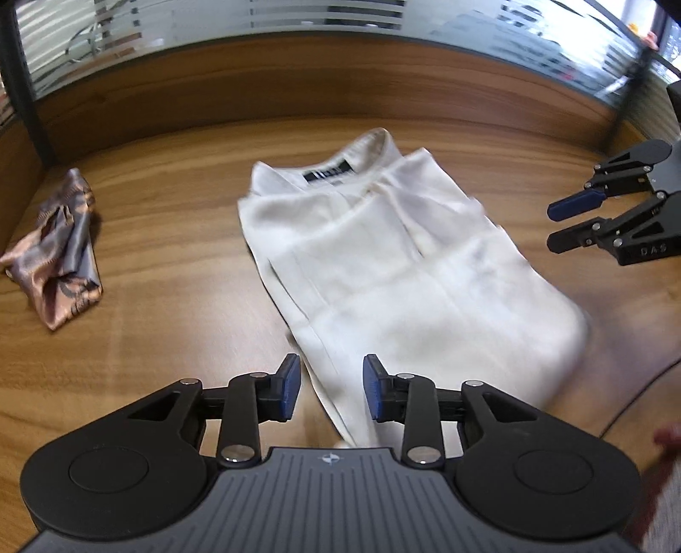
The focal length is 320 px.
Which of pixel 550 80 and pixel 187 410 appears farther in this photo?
pixel 550 80

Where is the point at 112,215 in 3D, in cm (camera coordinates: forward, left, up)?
(28.7, 25.6, 7.8)

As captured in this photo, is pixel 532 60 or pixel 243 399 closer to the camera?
pixel 243 399

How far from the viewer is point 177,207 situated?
0.970 feet

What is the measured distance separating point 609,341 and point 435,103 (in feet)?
1.29

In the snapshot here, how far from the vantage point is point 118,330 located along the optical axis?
0.22 m

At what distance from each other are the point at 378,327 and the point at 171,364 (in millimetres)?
153

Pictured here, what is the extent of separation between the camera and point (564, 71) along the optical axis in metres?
0.34

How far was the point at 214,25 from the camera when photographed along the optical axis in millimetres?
282

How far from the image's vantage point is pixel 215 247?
267 mm

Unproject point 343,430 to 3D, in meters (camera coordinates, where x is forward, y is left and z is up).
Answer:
(0.185, -0.003, -0.091)

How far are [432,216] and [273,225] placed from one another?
150 mm

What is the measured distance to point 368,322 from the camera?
217 mm

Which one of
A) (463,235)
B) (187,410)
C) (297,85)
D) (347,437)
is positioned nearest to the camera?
(187,410)

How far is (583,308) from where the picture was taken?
0.815 feet

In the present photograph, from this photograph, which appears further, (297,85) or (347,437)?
(297,85)

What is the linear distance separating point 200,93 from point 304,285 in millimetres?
322

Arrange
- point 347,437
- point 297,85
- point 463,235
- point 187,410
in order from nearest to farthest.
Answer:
1. point 187,410
2. point 347,437
3. point 463,235
4. point 297,85

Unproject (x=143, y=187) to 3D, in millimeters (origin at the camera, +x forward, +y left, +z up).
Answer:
(313, 233, 115)

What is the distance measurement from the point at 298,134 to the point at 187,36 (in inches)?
8.47

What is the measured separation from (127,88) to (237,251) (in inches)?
12.35

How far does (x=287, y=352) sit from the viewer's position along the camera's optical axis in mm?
217

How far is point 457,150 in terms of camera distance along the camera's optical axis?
0.37 m
